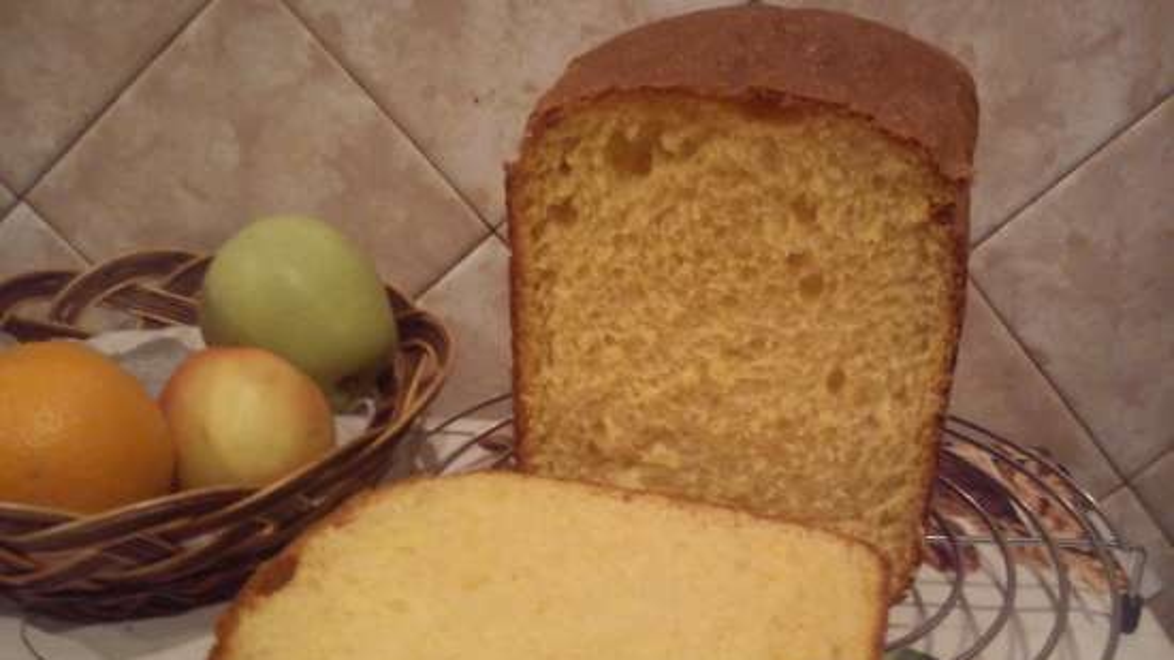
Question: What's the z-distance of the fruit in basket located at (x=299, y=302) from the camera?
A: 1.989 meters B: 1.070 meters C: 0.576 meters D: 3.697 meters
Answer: C

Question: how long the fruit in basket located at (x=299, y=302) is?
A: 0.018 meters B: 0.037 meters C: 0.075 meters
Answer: C

